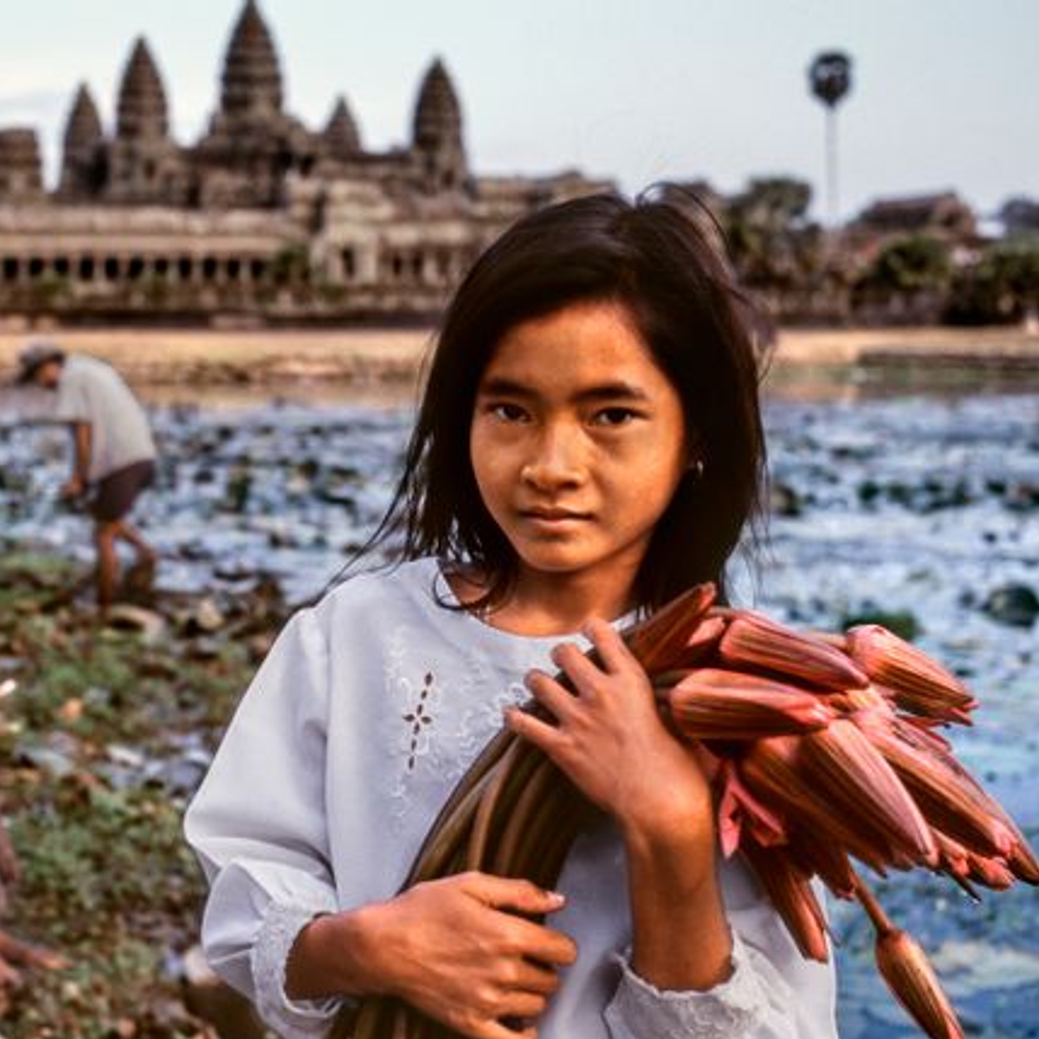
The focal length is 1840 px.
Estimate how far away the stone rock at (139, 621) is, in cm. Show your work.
Endpoints: (111, 604), (165, 638)
True size ≈ 25.6 cm
Size in the image = √((165 − 111)² + (638 − 604)²) = 64 px
Distance = focal length × true size / size in the image = 1840 × 25.6 / 64 = 736.0 cm
